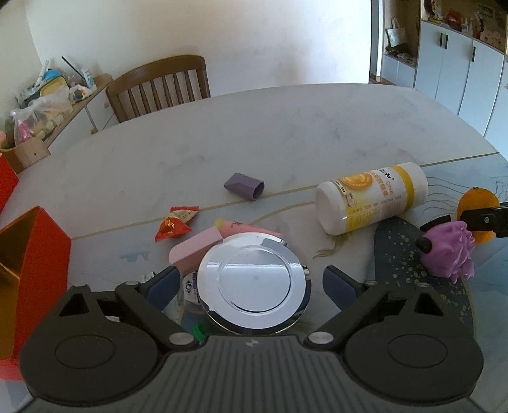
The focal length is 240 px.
Which image half, right or left, should the arm drop a lid in so it is on the other side from the wooden chair at (157, 70)?
Right
For a time-of-flight sensor at the lens, would the purple spiky toy at (448, 251) or the red candy wrapper at (174, 222) return its echo earlier? Answer the purple spiky toy at (448, 251) or the red candy wrapper at (174, 222).
The purple spiky toy
Suppose a cable pulls the shiny silver lid at (254, 282) and the wooden chair at (157, 70) toward the lens at the same speed. Does the wooden chair at (157, 70) arrive first?
No
If this photo were turned upside down, would the small purple cap at (244, 185) show up to the right or left of the purple spiky toy at (448, 251)?
Right
Drag the wooden chair at (157, 70) horizontally toward the nearest side edge of the frame. Which of its sides is at the back, left or right?
Right
When a scanner sweeps this picture from top to bottom, does it reach the shiny silver lid at (254, 282) later than the wooden chair at (157, 70)?
Yes
